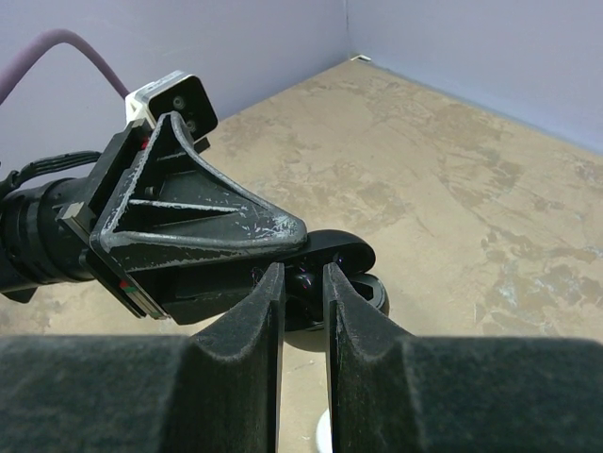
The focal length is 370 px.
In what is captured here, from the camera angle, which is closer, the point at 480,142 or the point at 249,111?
the point at 480,142

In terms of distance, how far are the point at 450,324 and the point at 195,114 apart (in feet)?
0.906

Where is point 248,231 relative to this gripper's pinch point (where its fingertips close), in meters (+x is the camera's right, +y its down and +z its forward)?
(-0.024, -0.016, 0.005)

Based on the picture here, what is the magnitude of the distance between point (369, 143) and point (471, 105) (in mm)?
177

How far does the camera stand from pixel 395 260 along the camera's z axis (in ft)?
1.288

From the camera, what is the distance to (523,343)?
3.4 centimetres

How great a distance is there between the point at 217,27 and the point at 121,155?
20.75 inches

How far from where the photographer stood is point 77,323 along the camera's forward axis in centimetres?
40.9

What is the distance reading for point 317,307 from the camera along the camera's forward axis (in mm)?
147

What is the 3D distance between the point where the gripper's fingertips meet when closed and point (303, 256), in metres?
0.006

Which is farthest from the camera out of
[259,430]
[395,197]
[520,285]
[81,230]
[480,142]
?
[480,142]

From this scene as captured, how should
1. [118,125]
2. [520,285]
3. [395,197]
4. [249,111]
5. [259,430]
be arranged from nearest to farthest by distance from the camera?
[259,430]
[520,285]
[395,197]
[118,125]
[249,111]

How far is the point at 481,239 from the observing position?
39.1 centimetres

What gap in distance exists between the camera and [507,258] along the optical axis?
370 millimetres

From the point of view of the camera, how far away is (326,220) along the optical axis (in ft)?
1.474

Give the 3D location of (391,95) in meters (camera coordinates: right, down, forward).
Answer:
(0.142, -0.229, 0.624)

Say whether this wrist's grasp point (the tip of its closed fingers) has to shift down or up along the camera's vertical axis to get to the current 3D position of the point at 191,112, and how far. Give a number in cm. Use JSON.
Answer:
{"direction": "up", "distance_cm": 9.7}

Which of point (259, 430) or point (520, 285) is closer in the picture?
point (259, 430)

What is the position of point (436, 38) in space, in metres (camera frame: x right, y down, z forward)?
(0.207, -0.310, 0.589)

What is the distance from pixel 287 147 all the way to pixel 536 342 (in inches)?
21.83

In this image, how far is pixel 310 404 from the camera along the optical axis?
0.308 m

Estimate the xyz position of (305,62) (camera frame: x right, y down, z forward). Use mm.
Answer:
(-4, -342, 748)

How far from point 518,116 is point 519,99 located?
2.4cm

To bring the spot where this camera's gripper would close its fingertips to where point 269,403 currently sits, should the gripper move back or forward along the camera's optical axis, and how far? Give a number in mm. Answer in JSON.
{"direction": "back", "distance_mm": 75}

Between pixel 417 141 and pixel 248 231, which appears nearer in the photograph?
pixel 248 231

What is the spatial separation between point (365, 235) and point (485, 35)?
351 millimetres

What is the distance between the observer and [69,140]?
1.900ft
